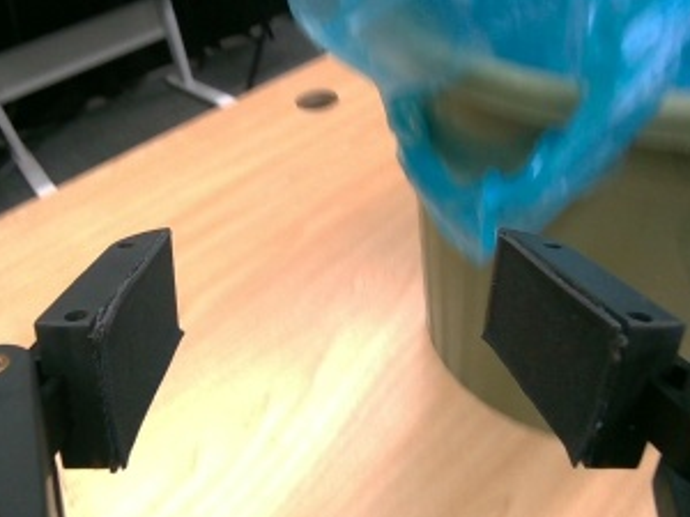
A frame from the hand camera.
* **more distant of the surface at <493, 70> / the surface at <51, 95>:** the surface at <51, 95>
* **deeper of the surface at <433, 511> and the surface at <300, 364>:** the surface at <300, 364>
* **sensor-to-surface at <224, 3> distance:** 2.22 metres
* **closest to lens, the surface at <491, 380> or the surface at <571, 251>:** the surface at <571, 251>
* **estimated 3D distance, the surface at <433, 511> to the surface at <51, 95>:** 2.21 metres
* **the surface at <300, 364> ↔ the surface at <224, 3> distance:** 2.33 metres
